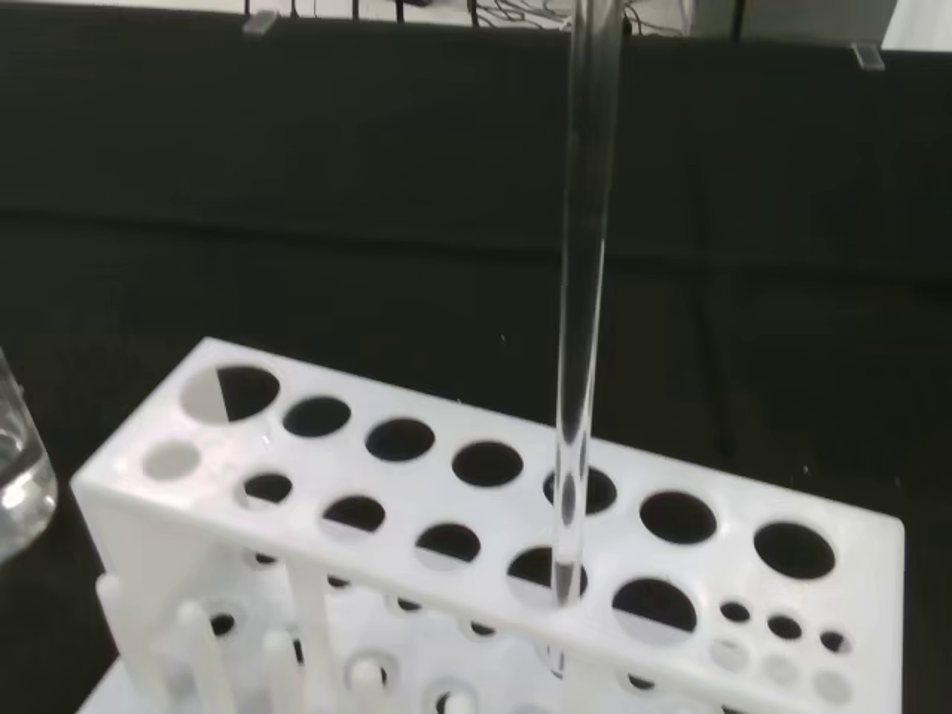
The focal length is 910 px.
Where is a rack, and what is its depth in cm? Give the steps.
Location: (445, 506)
Opposite edges: (88, 525), (902, 525)
Size in pixels = 902 - 88 = 814 px
True size ≈ 23.4 cm
Depth = focal length · true size / size in pixels = 910 · 23.4 / 814 = 26.2 cm
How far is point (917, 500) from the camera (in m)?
0.377
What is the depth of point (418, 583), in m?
0.236
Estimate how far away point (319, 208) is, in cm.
54.3
